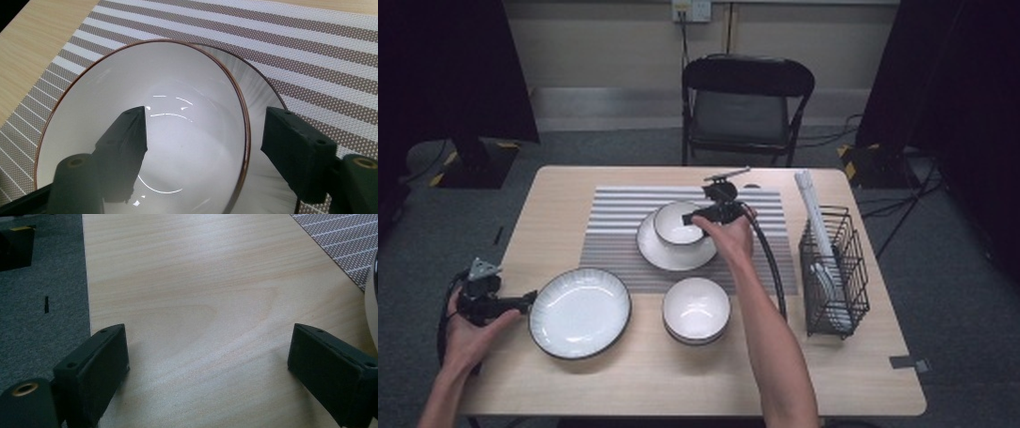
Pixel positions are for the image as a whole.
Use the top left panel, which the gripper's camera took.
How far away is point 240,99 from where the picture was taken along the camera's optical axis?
9.3cm

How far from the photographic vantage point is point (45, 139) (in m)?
0.115

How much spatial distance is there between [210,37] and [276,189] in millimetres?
151

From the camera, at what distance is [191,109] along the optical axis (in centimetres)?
16.8

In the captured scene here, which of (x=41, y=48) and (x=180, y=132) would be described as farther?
(x=41, y=48)

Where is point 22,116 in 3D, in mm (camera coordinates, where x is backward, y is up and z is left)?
(-237, -12, 196)

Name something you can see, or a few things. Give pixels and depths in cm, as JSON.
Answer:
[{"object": "bowl", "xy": [176, 122], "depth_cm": 17.3}, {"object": "plate", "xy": [264, 97], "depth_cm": 13.9}]

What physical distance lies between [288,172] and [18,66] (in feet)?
1.153

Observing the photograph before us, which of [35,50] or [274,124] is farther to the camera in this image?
[35,50]

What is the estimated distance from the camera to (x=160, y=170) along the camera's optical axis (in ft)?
0.536

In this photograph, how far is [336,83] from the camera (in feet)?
0.514

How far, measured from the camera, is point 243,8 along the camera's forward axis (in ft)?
0.692

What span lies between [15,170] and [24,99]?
9.0cm

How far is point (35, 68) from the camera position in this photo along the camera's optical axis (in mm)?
268

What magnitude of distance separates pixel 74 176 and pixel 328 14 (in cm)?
22.5

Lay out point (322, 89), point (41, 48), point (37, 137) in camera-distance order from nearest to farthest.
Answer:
point (322, 89)
point (37, 137)
point (41, 48)

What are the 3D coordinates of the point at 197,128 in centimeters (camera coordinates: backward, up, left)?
(-16.8, -1.8, -0.7)

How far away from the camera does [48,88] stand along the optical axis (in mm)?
244
